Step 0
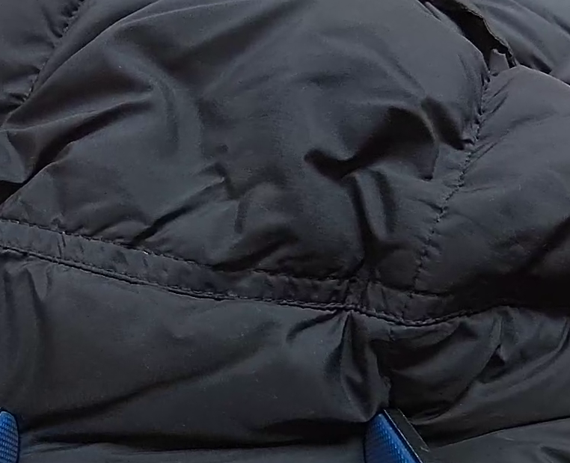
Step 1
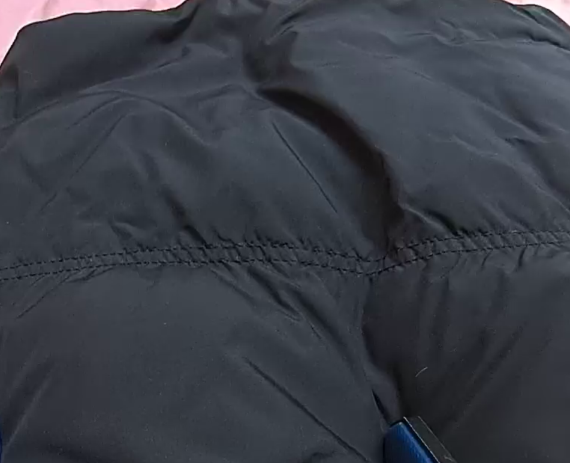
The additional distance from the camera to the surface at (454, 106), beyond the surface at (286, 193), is 1.0 inches.
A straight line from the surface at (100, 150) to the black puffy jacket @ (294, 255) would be 3.0 inches long.
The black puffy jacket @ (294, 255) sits 5.1 inches from the camera.
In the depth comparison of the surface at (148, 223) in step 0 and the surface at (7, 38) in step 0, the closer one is the surface at (148, 223) in step 0.
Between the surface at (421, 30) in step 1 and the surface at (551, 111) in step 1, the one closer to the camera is the surface at (551, 111) in step 1.
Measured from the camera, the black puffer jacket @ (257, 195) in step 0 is 3.8 inches away.
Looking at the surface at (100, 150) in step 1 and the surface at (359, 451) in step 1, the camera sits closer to the surface at (359, 451) in step 1.
